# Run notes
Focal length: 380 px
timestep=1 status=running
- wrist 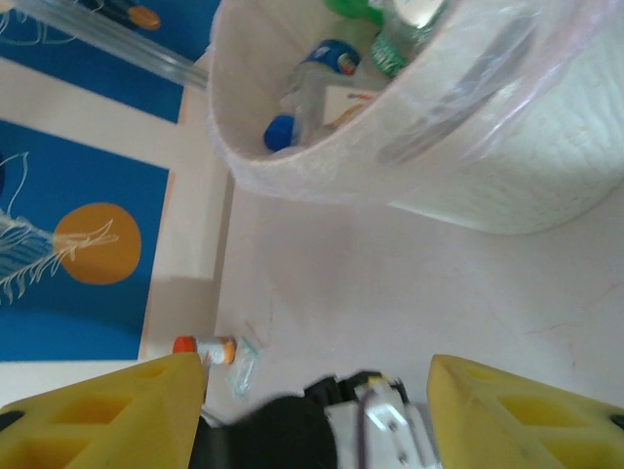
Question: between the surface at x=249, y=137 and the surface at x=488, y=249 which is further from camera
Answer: surface at x=488, y=249

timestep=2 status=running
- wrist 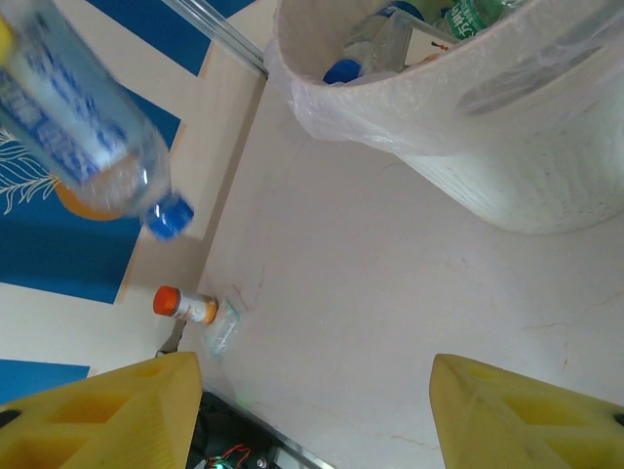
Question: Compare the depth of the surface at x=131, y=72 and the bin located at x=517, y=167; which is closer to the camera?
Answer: bin located at x=517, y=167

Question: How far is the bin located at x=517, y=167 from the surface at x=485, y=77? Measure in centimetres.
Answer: 11.1

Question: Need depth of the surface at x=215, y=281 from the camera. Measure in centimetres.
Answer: 77.5

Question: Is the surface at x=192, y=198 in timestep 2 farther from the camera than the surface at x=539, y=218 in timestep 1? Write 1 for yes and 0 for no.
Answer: 1

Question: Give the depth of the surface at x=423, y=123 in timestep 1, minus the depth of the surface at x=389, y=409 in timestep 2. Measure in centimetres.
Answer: -27.6

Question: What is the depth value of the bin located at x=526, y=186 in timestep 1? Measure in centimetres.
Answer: 26.7

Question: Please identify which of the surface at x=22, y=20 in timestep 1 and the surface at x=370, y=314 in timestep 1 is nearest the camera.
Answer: surface at x=370, y=314 in timestep 1

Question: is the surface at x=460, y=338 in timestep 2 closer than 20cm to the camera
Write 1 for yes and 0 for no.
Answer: 0

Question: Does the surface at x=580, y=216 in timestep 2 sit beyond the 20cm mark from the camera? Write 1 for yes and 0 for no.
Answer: 1

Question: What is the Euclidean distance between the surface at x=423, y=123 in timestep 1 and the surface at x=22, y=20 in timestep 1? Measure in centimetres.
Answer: 84.7

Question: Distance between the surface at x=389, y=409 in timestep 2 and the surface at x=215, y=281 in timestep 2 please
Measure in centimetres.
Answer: 44.9

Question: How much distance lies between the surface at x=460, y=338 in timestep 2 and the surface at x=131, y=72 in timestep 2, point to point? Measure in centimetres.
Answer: 75.9

